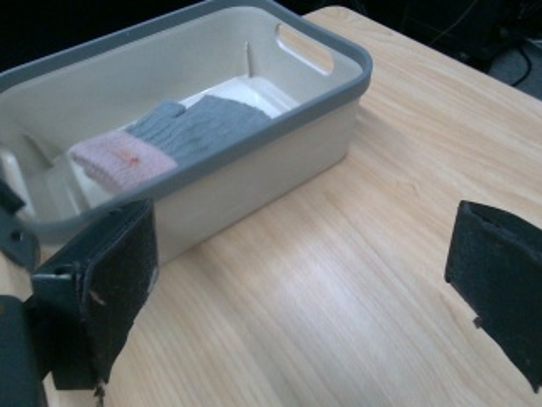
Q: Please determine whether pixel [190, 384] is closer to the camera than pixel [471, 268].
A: no
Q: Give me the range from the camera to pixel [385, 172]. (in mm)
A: It's 320 mm away.
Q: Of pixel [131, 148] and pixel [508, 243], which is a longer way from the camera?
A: I'd go with pixel [131, 148].
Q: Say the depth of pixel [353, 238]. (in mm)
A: About 279 mm from the camera.
